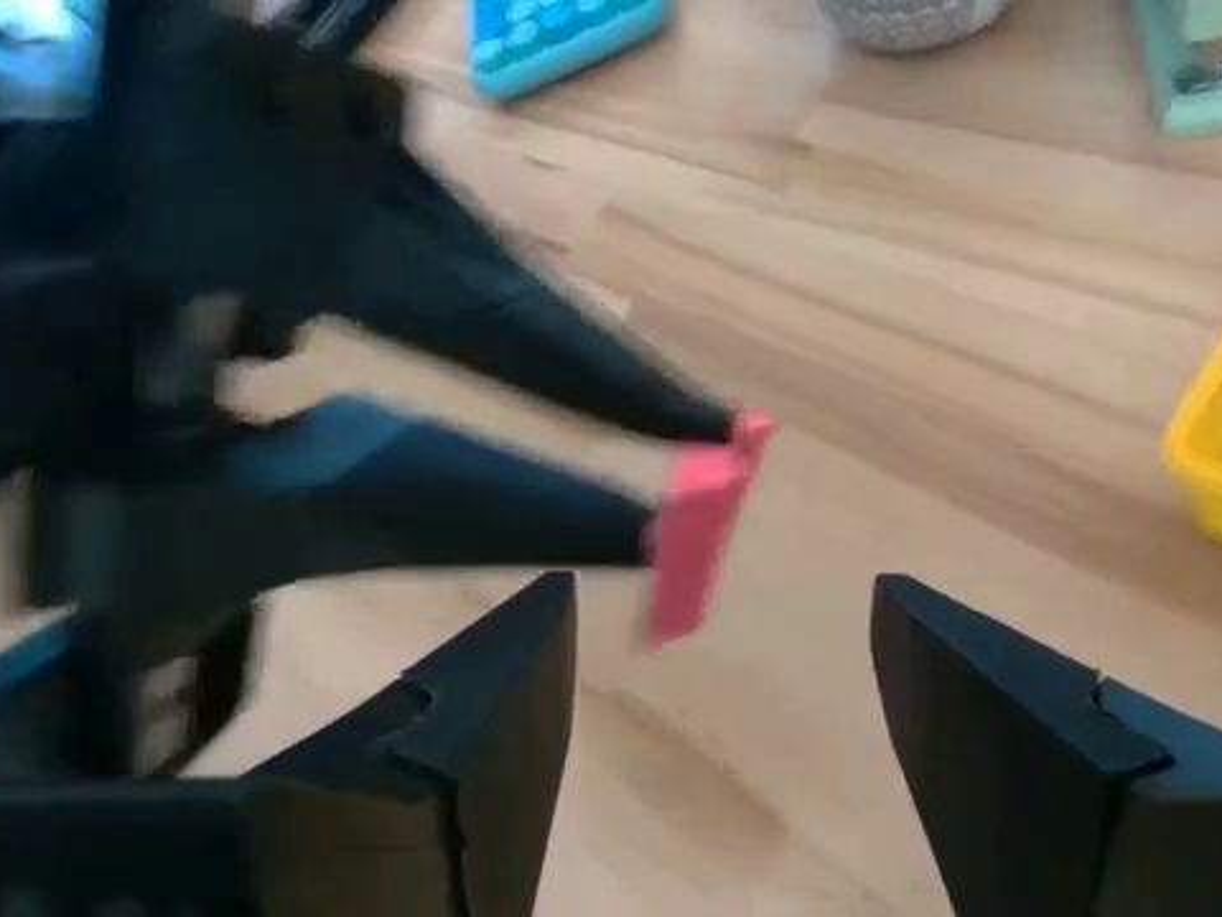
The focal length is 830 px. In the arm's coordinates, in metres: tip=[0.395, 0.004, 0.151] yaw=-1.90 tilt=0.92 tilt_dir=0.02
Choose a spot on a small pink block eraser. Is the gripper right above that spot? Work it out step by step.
Small pink block eraser: pixel (709, 482)
Going straight down, the gripper lands at: (922, 766)
Offset right in the image ~ 0.000 m
Offset up in the image ~ 0.014 m
Image right, in the arm's axes = (cos(yaw), sin(yaw)) = (cos(-1.90), sin(-1.90)) = (-0.323, -0.946)
Image up, in the arm's axes = (-sin(yaw), cos(yaw)) = (0.946, -0.323)
Move = offset right * image right + offset up * image up = 0.000 * (-0.323, -0.946) + 0.014 * (0.946, -0.323) = (0.013, -0.005) m
New position = tip + move = (0.395, 0.004) + (0.013, -0.005) = (0.408, -0.001) m
Length of the move = sqrt(0.013**2 + (-0.005)**2) = 0.014 m
Lined up (within 0.02 m)? 0.014 < 0.02, so yes
